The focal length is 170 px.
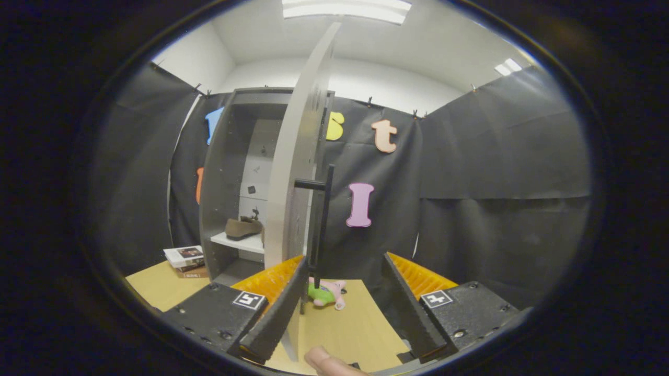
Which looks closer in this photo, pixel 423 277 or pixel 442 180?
pixel 423 277

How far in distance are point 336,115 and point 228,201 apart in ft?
2.983

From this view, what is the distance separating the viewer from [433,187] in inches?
37.91

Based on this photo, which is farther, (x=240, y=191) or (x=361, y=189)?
(x=361, y=189)

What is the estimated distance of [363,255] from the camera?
1071 mm

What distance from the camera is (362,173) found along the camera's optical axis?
1.079m

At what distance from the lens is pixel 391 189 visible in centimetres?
109.9

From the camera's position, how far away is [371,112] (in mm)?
1105

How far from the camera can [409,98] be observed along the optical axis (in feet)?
4.874

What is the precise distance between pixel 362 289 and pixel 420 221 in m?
0.640

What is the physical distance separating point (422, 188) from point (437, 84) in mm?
1926

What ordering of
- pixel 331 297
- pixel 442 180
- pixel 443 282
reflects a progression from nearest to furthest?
pixel 443 282
pixel 331 297
pixel 442 180

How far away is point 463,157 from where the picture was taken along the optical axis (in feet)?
2.329

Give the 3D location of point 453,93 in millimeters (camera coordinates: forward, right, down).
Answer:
(1592, 1657, -1601)

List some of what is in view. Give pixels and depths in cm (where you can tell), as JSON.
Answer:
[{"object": "white shelf", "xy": [245, 244], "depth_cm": 50.1}, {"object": "grey shoe cabinet", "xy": [222, 183], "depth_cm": 54.1}, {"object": "black bar handle", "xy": [323, 219]}]

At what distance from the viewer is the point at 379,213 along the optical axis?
1.086 metres

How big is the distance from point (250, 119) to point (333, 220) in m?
0.825

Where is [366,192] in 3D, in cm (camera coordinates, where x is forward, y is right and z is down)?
(107.7, 17.2, 2.1)
